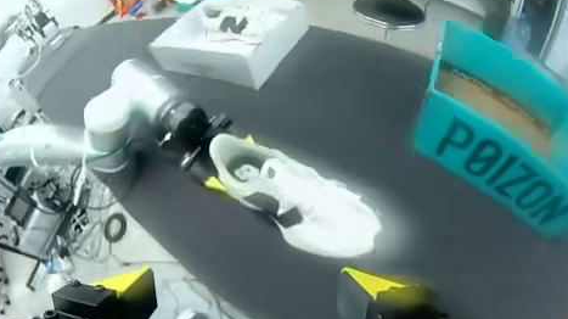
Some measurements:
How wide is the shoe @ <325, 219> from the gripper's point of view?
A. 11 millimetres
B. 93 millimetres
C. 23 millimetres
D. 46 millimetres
B
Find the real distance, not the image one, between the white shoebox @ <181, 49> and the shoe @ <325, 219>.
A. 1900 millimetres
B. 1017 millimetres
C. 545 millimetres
C
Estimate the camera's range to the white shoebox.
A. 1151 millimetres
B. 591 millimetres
B
